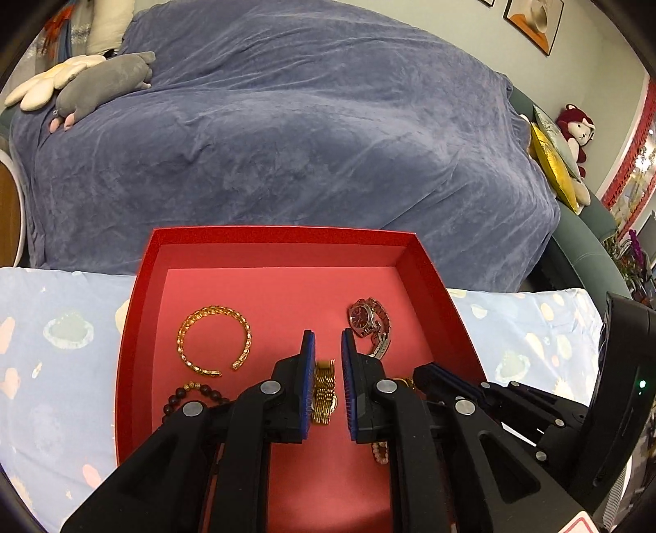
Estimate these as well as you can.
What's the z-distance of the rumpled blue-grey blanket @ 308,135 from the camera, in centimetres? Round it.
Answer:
Approximately 53 centimetres
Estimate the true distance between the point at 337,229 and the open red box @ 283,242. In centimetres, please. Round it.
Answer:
Approximately 5 centimetres
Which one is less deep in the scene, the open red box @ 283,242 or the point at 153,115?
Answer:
The open red box @ 283,242
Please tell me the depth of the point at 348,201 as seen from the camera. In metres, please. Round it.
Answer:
Approximately 0.63 metres
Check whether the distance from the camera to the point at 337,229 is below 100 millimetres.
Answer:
No
